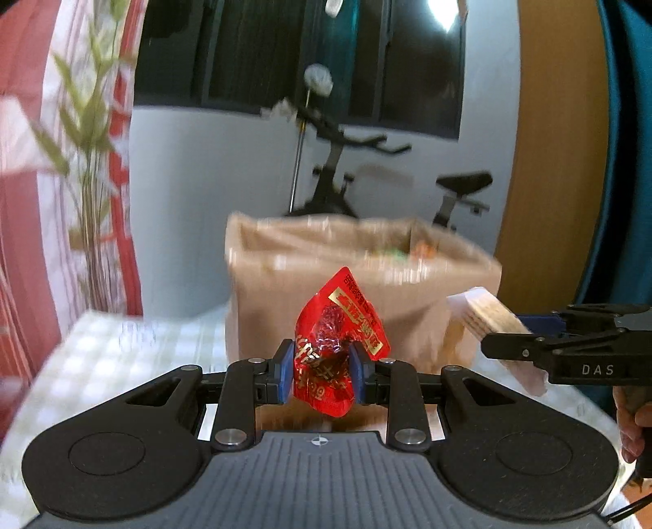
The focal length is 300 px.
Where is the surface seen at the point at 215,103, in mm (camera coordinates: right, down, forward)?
(-508, -823, 1237)

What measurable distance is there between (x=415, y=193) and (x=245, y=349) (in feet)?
4.479

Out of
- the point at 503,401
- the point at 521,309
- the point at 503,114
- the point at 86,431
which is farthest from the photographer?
the point at 503,114

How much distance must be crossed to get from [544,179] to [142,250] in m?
1.391

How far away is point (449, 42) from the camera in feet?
3.757

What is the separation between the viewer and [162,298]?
1.184 metres

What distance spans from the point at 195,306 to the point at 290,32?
1.728 metres

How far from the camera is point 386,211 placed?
1.529 m

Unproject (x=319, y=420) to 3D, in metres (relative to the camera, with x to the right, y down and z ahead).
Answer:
(-0.003, 0.159, 0.308)

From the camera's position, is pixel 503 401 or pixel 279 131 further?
pixel 279 131

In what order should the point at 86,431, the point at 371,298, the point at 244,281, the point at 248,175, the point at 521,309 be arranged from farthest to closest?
the point at 248,175, the point at 521,309, the point at 371,298, the point at 244,281, the point at 86,431

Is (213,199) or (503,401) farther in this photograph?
(213,199)

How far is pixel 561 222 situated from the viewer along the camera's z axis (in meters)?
0.665

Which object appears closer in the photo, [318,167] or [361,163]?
[318,167]

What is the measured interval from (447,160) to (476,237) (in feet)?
1.287

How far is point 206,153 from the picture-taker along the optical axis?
3.870 ft

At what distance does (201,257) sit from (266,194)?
0.497 m

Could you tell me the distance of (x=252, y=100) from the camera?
143.4cm

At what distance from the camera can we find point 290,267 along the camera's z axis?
0.231m

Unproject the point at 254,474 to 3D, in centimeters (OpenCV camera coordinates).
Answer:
(-1.3, 3.8, 4.8)

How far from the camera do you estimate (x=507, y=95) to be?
1.033 meters

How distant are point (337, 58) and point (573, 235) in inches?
68.03

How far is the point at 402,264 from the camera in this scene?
9.88 inches
